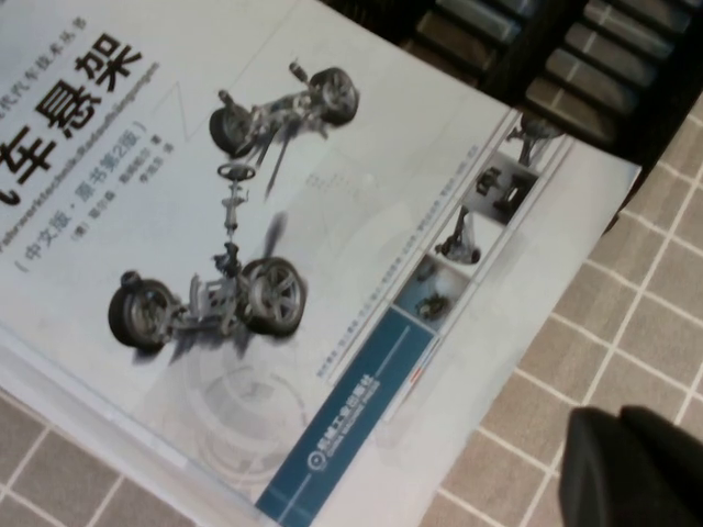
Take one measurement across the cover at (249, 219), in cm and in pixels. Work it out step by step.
Real span ≈ 19.6 cm
Endpoints: (137, 437), (351, 24)
Apparent span = √((351 − 137)² + (437 − 24)²) = 465 px
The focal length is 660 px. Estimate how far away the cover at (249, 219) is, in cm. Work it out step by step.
Depth = focal length × real span / apparent span = 660 × 19.6 / 465 = 27.8 cm
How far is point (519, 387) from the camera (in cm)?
37.6
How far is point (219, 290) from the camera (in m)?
0.27
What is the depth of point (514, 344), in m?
0.26
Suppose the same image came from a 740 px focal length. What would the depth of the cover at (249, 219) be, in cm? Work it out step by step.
Depth = focal length × real span / apparent span = 740 × 19.6 / 465 = 31.2 cm
